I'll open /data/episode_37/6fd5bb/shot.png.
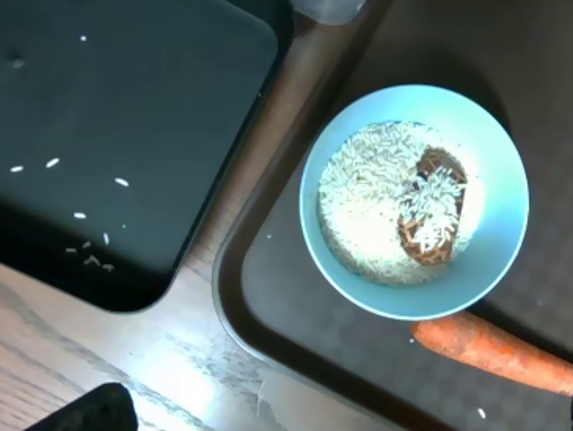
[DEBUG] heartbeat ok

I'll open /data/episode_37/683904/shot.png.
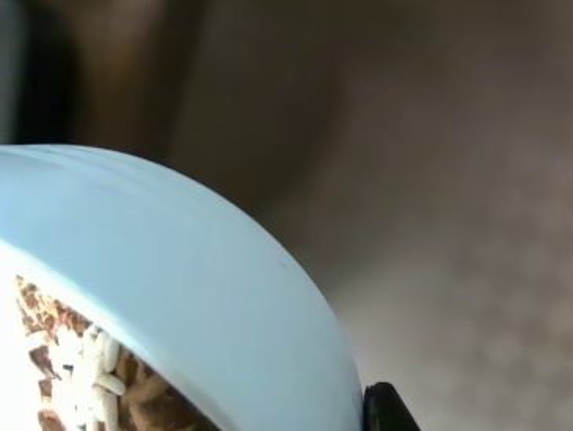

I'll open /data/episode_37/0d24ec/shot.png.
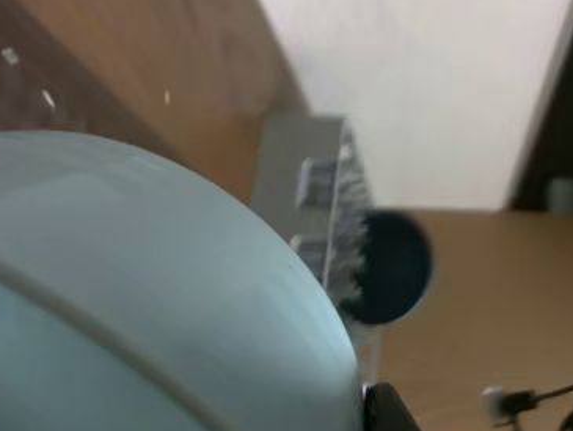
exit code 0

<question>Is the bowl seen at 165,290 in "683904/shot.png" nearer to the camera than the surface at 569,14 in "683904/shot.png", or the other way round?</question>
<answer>The bowl seen at 165,290 in "683904/shot.png".</answer>
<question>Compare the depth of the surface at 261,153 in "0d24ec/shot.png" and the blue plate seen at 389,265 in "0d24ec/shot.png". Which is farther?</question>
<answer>The blue plate seen at 389,265 in "0d24ec/shot.png".</answer>
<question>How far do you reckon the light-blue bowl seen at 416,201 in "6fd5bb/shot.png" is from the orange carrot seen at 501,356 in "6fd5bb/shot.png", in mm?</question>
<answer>Approx. 102 millimeters.</answer>
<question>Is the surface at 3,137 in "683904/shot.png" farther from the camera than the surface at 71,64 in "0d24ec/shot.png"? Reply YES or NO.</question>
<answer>NO.</answer>
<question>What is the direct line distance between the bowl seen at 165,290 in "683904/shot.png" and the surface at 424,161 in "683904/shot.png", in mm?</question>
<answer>Approx. 131 millimeters.</answer>
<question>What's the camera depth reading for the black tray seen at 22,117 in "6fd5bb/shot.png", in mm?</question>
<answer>Approx. 305 millimeters.</answer>
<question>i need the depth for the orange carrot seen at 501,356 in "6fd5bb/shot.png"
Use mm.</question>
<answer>Approx. 278 millimeters.</answer>
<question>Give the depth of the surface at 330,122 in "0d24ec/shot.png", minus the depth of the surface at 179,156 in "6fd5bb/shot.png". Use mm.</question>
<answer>336 millimeters.</answer>
